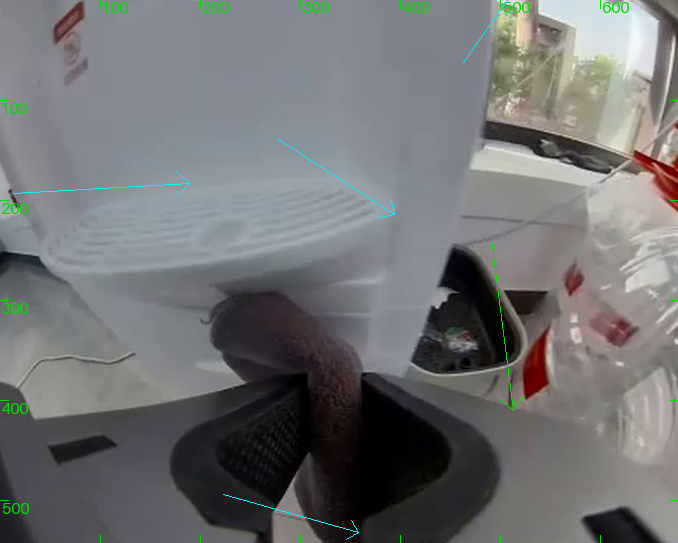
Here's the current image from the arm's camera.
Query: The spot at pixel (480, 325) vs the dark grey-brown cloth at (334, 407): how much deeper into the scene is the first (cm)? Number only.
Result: 29.3
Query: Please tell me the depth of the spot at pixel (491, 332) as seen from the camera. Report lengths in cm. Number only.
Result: 36.0
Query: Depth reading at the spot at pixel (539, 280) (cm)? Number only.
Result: 47.3
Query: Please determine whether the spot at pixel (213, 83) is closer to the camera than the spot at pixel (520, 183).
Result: Yes.
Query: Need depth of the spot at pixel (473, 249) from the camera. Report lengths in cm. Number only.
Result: 45.1
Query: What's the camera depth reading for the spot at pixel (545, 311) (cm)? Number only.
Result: 47.3
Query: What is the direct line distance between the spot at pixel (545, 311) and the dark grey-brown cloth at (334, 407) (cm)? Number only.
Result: 64.2
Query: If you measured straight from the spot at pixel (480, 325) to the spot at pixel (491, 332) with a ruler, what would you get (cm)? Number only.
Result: 2.8
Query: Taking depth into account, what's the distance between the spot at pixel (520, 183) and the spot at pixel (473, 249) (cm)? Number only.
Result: 15.9
